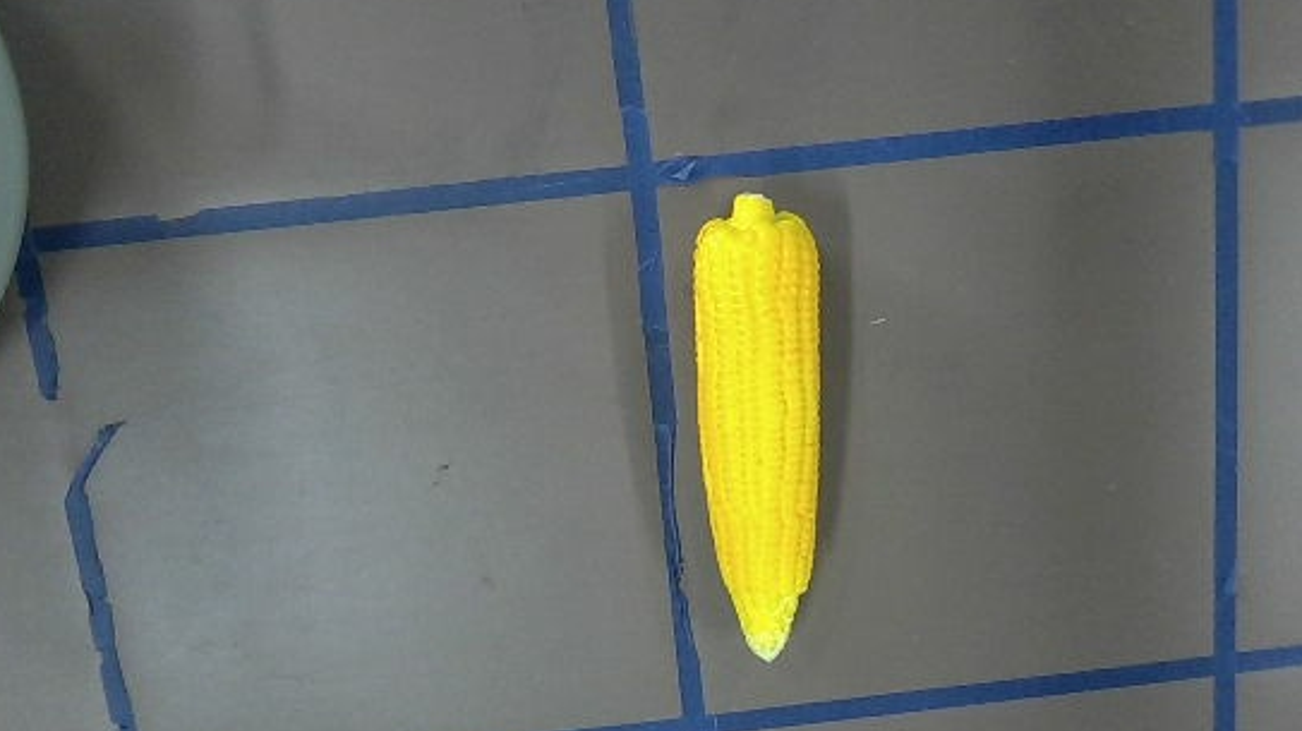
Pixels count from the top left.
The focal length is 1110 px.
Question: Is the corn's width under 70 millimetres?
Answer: yes

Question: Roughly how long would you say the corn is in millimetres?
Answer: The object referred to as the corn is roughly 185 millimetres long.

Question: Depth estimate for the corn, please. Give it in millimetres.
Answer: The corn is at a depth of 406 millimetres.

